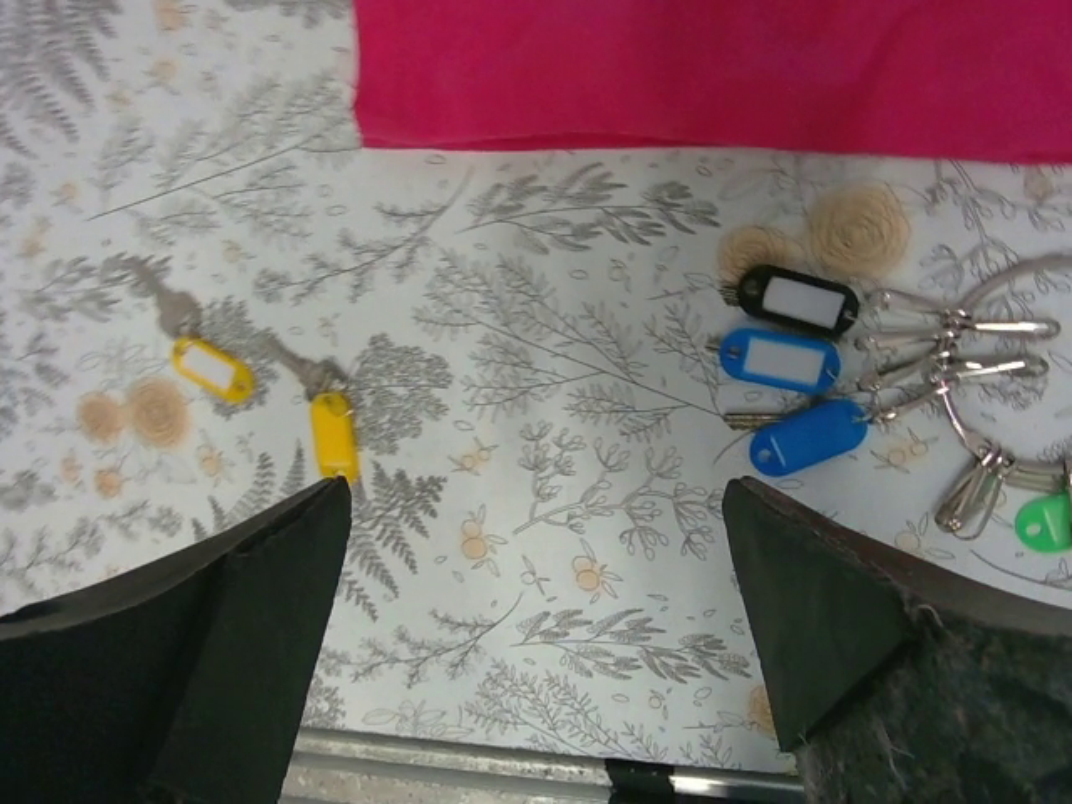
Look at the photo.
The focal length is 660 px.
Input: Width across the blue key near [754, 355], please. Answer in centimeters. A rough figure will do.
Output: Approximately 2 cm.
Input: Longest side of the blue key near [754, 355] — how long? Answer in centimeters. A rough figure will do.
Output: Estimated 5 cm.
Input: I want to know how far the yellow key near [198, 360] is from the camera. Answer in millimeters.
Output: The depth is 341 mm.
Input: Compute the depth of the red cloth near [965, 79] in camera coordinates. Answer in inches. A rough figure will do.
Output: The depth is 9 in.
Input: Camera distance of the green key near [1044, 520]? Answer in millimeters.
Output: Maybe 260 mm.
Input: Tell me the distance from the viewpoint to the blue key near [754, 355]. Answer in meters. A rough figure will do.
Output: The blue key near [754, 355] sits about 0.27 m away.
